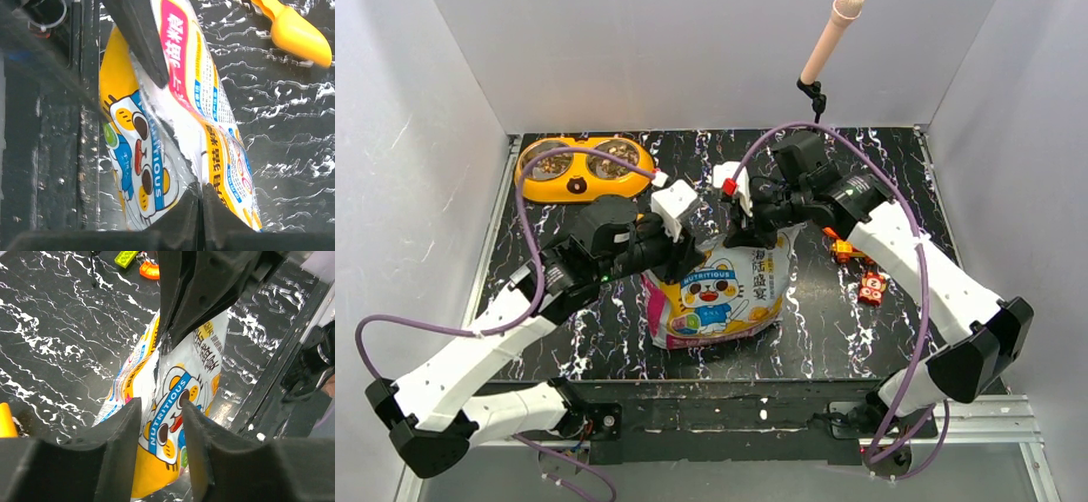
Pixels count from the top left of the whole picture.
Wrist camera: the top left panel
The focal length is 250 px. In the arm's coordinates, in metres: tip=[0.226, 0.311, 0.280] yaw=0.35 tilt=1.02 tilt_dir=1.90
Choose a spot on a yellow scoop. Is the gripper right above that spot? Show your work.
Yellow scoop: pixel (292, 28)
Spot straight below the gripper: (195, 192)
Error right in the picture ≈ 0.147 m
Error up in the picture ≈ 0.252 m
Picture right, in the arm's axes = (cos(yaw), sin(yaw)) = (cos(0.35), sin(0.35)) = (0.939, 0.343)
Picture up, in the arm's axes = (-sin(yaw), cos(yaw)) = (-0.343, 0.939)
Move = error right × picture right + error up × picture up = 0.147 × (0.939, 0.343) + 0.252 × (-0.343, 0.939) = (0.052, 0.287) m
Goal = tip + move = (0.226, 0.311) + (0.052, 0.287) = (0.278, 0.598) m
Distance to move = √(0.052² + 0.287²) = 0.292 m
Lined up (within 0.02 m)? 0.292 ≥ 0.02, so no
